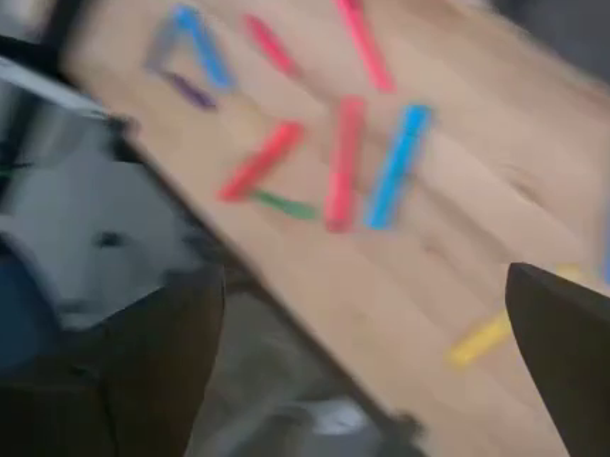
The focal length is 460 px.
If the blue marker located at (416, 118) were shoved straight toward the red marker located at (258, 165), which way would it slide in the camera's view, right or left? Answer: left
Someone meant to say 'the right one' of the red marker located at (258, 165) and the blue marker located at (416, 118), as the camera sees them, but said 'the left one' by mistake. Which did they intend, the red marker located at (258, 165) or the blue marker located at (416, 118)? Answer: the blue marker
